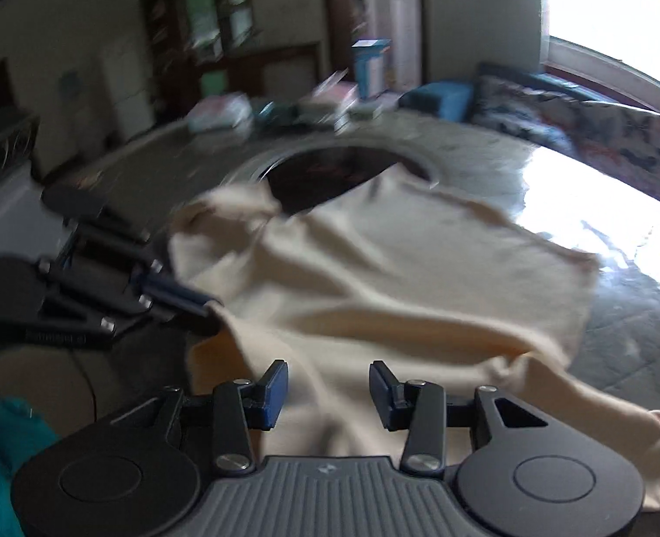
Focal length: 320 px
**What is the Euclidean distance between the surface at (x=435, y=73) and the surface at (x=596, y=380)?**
2246mm

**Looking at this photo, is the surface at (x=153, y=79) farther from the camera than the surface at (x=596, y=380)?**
Yep

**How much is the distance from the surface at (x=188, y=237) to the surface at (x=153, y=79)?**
4827mm

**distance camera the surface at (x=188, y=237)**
316mm

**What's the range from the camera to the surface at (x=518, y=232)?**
293mm

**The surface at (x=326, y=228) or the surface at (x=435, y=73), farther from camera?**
The surface at (x=435, y=73)

